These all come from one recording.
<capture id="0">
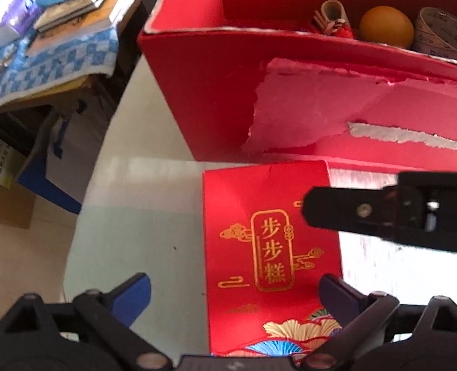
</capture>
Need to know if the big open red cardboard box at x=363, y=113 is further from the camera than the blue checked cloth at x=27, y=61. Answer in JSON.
{"result": false}
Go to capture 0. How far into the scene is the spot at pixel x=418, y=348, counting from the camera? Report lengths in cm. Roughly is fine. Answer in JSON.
{"result_cm": 5}
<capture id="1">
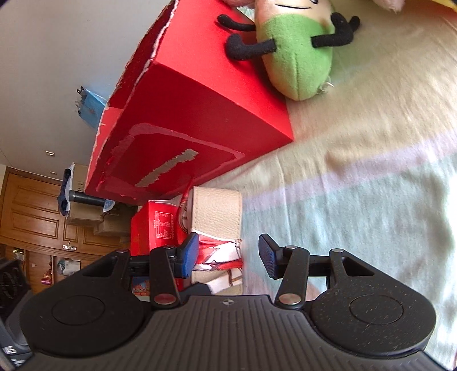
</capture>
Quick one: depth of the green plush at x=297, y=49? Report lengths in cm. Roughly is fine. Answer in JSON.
{"result_cm": 14}
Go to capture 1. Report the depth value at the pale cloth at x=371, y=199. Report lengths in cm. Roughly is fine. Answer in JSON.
{"result_cm": 13}
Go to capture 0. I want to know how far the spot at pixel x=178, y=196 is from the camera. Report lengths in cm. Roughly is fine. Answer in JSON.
{"result_cm": 22}
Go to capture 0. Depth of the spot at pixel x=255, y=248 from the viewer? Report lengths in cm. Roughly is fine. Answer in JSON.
{"result_cm": 16}
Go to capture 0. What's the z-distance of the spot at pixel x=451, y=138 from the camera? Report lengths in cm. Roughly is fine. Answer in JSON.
{"result_cm": 14}
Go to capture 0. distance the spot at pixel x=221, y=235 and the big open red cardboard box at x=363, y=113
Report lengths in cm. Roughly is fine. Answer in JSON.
{"result_cm": 11}
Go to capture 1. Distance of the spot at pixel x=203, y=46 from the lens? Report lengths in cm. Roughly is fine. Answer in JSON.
{"result_cm": 14}
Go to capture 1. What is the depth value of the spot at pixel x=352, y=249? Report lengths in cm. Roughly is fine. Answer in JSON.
{"result_cm": 14}
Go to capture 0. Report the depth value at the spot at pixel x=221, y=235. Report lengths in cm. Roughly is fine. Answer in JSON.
{"result_cm": 17}
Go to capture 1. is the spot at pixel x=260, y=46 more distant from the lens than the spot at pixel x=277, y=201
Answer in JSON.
{"result": false}
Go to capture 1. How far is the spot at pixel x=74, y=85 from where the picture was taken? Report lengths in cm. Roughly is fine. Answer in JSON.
{"result_cm": 67}
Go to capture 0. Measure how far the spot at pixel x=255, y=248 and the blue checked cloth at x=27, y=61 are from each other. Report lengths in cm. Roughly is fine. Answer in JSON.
{"result_cm": 45}
